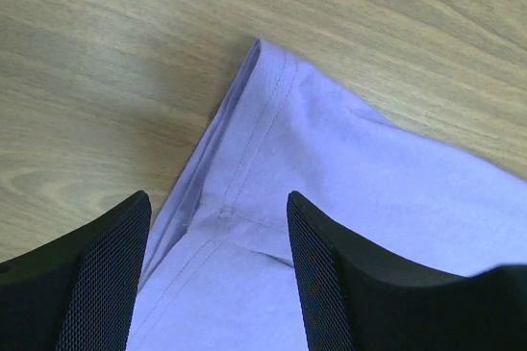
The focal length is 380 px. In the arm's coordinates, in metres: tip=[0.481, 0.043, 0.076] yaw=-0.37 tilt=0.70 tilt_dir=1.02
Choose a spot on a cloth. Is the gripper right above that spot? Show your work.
Cloth: at (217, 313)
Spot straight below the gripper: (206, 171)
Gap right in the picture ≈ 0.006 m
Gap up in the picture ≈ -0.089 m
Picture right, in the arm's axes = (cos(yaw), sin(yaw)) = (cos(-0.37), sin(-0.37)) = (0.932, -0.362)
Picture up, in the arm's axes = (-sin(yaw), cos(yaw)) = (0.362, 0.932)
Move = gap right × picture right + gap up × picture up = 0.006 × (0.932, -0.362) + (-0.089) × (0.362, 0.932) = (-0.027, -0.085) m
New position = tip + move = (0.481, 0.043) + (-0.027, -0.085) = (0.454, -0.042) m
Length of the move = √((-0.027)² + (-0.085)²) = 0.089 m
Lined up (within 0.02 m)? 0.089 ≥ 0.02, so no
